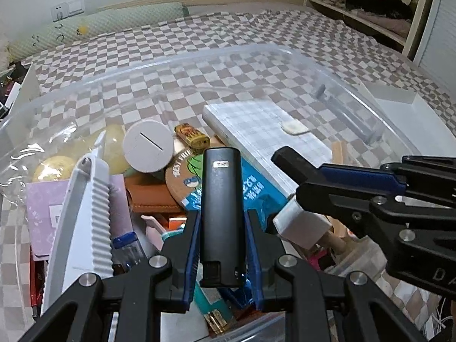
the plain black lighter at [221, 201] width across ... 2.1 centimeters.
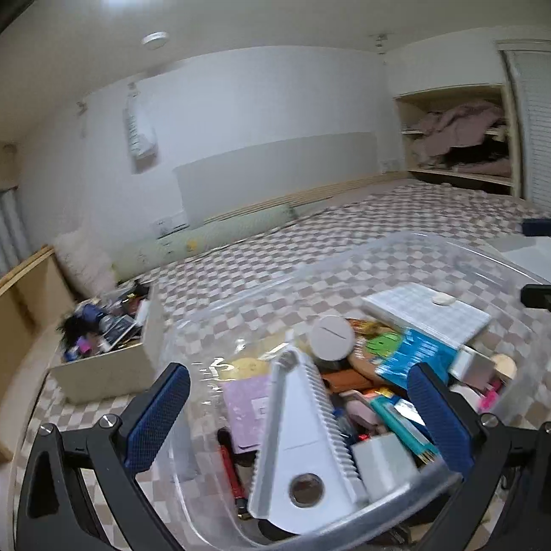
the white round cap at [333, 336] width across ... 4.9 centimeters.
